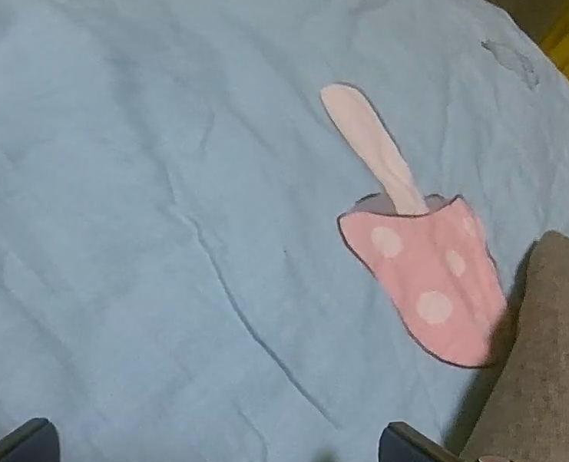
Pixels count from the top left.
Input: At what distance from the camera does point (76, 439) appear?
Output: Roughly 153 mm from the viewpoint.
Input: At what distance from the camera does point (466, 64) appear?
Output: Roughly 408 mm from the viewpoint.
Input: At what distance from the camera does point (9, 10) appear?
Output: Roughly 220 mm from the viewpoint.
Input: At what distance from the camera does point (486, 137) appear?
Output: Roughly 364 mm from the viewpoint.
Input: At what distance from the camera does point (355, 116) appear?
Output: Roughly 297 mm from the viewpoint.
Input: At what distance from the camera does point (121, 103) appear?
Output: Roughly 224 mm from the viewpoint.
